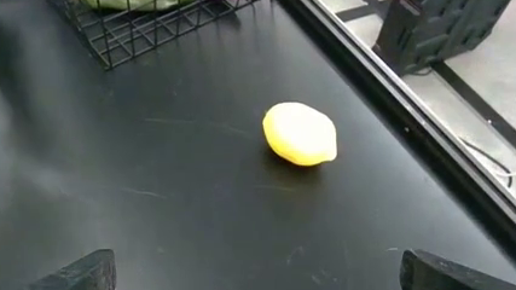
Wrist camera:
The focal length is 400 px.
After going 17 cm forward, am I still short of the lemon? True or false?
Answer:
true
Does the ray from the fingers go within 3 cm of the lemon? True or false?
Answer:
false
